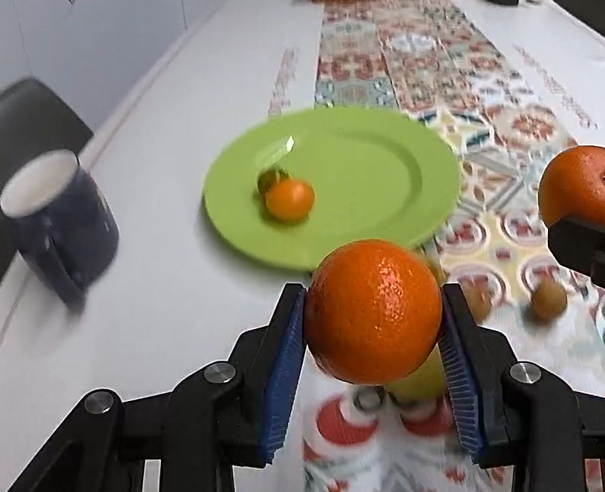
<question>Please estimate how far the surface at (397, 159) lies from the surface at (556, 77). A rough figure will do.</question>
<answer>Somewhere around 342 millimeters.</answer>
<question>How far away from the viewer does the surface at (110, 100) sit? A rough figure will do.</question>
<answer>I'd say 1287 millimeters.</answer>
<question>Looking at this photo, would you say the surface at (176, 275) is nearer to the camera than the surface at (556, 77)? Return a boolean.</question>
<answer>True</answer>
<question>From the camera, how far is the surface at (506, 423)? A rough figure will do.</question>
<answer>The surface at (506, 423) sits about 68 millimeters away.</answer>
<question>For this image, determine the depth of the surface at (218, 44). A rough figure will do.</question>
<answer>692 millimeters or so.</answer>
<question>Which is farther from the spot the photo was taken from, the surface at (439, 38) or the surface at (397, 159)?</question>
<answer>Farther: the surface at (439, 38)</answer>
<question>If you stretched a string from the surface at (176, 275) straight to the surface at (506, 423), how long would it be? A rough figure will do.</question>
<answer>289 millimeters</answer>
